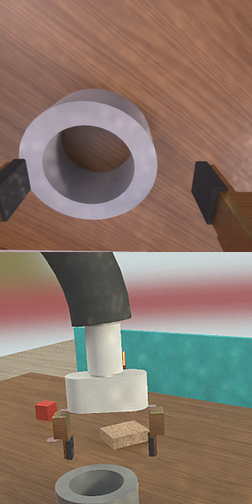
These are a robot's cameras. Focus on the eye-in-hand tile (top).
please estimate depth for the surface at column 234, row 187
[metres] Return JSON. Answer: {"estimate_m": 0.222}
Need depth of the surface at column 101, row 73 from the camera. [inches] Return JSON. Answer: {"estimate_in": 7.0}
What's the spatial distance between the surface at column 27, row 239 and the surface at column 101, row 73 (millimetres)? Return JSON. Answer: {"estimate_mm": 242}
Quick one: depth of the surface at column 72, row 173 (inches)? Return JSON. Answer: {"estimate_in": 7.8}
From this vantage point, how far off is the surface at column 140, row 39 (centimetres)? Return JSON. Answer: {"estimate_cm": 16.6}
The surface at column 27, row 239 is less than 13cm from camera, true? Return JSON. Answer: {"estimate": false}
